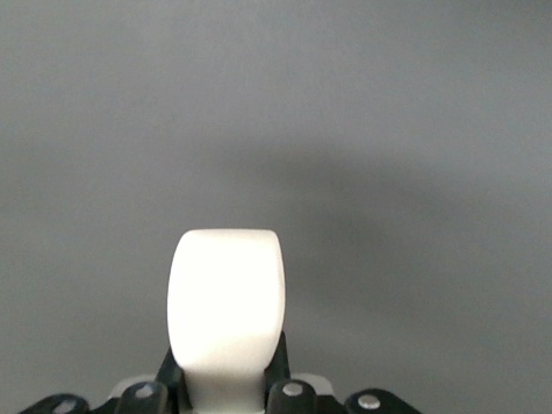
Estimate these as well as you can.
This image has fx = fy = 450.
Q1. Please tell me the depth of the surface at (122, 337) as seen from the camera. Give it in centimeters. Leave out the unit.
A1. 42.7

Q2. Checking: how far is the surface at (447, 121) from my camera right now? Give it in centimeters. Leave out the unit.
A2. 35.8

Q3. Work out how far the surface at (122, 337) is from the surface at (181, 341). Give it in centimeters. Leave out the unit.
A3. 33.3

Q4. Given the surface at (181, 341) and the surface at (339, 54), return the one farther from the camera.
A4. surface at (339, 54)

